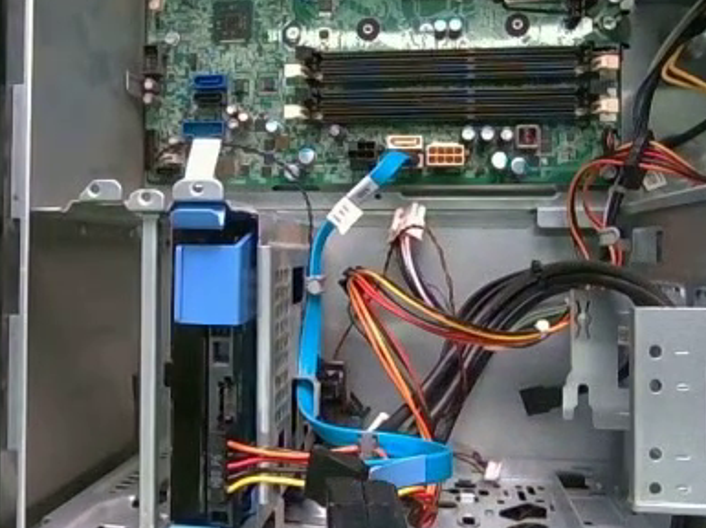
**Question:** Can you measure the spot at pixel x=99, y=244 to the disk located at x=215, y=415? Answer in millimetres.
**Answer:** 137 mm

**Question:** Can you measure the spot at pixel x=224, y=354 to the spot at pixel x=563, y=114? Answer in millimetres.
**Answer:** 212 mm

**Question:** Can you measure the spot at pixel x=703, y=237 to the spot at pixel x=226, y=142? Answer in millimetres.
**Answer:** 233 mm

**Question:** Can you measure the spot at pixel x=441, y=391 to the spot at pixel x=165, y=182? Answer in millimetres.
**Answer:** 183 mm

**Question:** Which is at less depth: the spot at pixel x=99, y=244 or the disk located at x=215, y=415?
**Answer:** The disk located at x=215, y=415

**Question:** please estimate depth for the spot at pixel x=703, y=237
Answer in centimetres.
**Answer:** 26.1 cm

